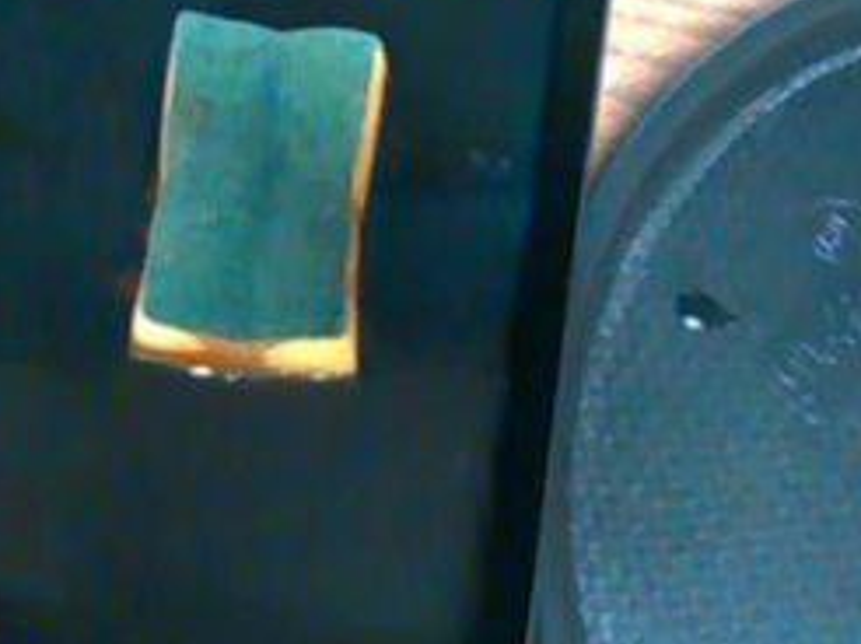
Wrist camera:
In the picture, is moving to the green-and-orange sponge from the centre a move away from or towards the right edge?
Answer:
away from
If the camera rolled a half turn around its lens axis, which side of the image would the green-and-orange sponge be on, right or left?
Answer:
right
